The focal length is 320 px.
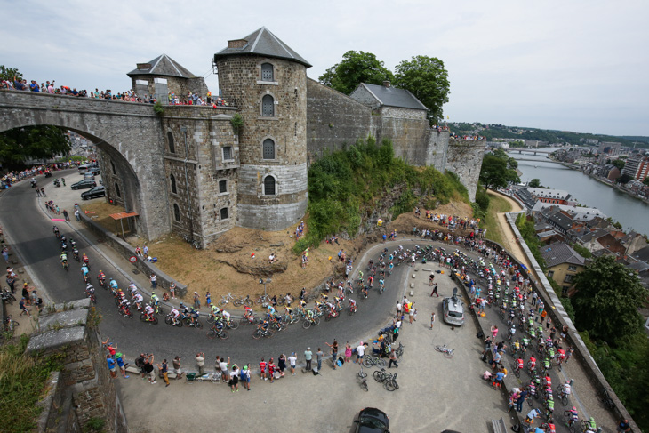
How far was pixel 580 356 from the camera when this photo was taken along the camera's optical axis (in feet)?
58.2

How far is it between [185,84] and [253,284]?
1787 centimetres

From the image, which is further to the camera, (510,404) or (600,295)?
(600,295)

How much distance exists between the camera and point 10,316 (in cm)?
1588

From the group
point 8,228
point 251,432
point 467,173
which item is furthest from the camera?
point 467,173

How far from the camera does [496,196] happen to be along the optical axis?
61.6m

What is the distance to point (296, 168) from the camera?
79.9ft

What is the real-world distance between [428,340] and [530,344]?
6.08m

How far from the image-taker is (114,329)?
1593cm

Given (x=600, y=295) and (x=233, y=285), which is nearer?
(x=233, y=285)

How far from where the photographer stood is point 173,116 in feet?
69.9

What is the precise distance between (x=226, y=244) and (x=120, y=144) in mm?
9269

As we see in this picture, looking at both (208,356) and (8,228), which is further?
(8,228)

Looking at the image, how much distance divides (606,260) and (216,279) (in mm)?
35355

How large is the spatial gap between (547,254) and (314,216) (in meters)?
37.5

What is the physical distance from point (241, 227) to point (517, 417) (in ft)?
65.1

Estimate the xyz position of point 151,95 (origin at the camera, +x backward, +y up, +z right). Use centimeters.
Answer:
(-2509, 957, -1368)

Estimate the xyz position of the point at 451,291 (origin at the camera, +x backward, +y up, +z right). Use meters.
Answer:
(-23.88, -5.62, 9.54)

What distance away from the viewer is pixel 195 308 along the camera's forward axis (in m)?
18.3

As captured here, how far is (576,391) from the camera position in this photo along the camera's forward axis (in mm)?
15727

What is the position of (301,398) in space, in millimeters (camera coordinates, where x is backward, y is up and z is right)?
(-13250, -7615, -947)

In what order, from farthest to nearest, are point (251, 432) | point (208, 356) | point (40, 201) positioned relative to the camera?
point (40, 201) > point (208, 356) > point (251, 432)

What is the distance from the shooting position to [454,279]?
2542 centimetres
